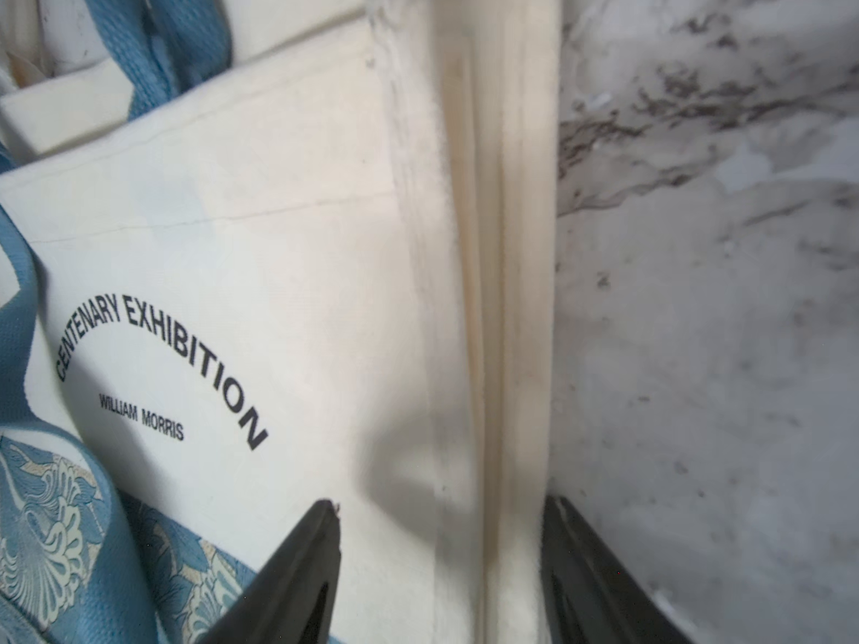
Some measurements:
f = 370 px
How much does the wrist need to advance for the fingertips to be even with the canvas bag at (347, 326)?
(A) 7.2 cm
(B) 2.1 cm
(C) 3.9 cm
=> B
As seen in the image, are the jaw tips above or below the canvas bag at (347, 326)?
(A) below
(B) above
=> A
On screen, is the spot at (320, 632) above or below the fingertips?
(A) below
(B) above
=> A
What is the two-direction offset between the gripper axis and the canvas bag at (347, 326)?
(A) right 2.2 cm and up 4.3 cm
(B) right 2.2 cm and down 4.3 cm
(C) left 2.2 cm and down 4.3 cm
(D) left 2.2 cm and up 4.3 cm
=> D
